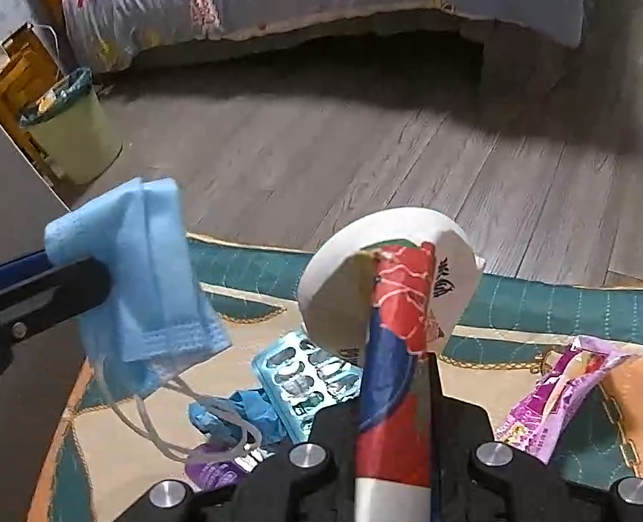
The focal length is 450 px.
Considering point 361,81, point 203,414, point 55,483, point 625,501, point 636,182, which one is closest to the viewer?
point 625,501

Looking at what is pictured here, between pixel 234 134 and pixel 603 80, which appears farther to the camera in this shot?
pixel 234 134

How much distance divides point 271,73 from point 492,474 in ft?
4.145

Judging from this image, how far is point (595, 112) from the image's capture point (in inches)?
27.13

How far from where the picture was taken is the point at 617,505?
0.180ft

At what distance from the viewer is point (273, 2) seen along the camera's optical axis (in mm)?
922

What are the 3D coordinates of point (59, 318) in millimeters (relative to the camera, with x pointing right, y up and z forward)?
(-90, -19, 134)

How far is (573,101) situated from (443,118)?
0.260 metres

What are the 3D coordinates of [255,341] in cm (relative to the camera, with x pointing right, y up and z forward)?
(-5.3, -6.3, 34.8)

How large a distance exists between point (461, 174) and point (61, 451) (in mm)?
682

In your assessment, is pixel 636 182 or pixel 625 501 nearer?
pixel 625 501

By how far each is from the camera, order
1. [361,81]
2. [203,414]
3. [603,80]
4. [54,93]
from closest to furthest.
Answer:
1. [203,414]
2. [603,80]
3. [361,81]
4. [54,93]

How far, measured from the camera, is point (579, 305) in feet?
0.817

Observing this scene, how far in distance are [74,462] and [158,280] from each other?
317 mm

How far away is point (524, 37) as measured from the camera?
68.1 cm

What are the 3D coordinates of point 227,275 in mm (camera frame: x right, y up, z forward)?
(-82, -13, 390)

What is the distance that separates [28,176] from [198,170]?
0.577 metres

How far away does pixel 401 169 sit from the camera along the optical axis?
0.761 metres

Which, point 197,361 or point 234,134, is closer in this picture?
point 197,361

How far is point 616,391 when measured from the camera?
8.44 inches

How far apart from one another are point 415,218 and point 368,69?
3.395 ft

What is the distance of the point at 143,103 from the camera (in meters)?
1.446

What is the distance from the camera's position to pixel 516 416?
231 mm
